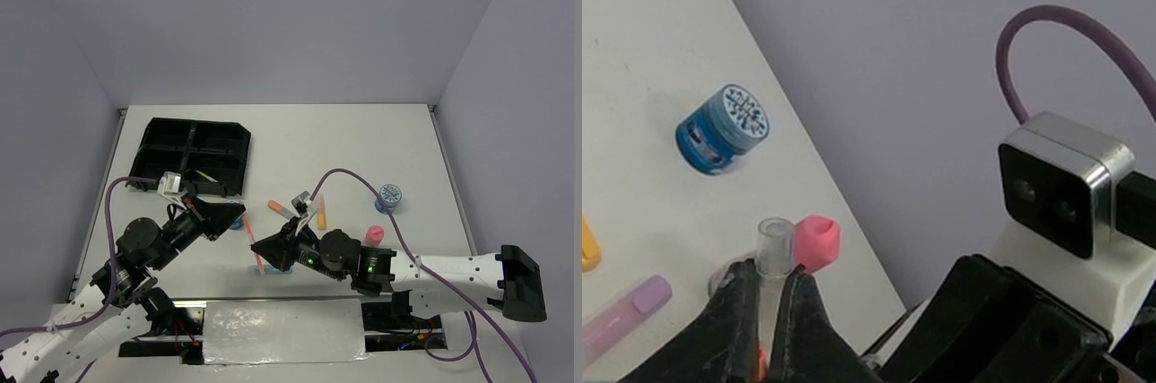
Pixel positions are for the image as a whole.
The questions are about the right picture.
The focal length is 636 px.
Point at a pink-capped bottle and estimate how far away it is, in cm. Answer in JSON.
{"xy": [814, 242], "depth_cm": 49.6}
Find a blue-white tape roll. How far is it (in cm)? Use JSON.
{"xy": [726, 130], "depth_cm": 59.4}
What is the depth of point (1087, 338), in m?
0.205
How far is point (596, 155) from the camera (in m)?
0.536
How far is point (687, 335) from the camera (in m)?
0.100
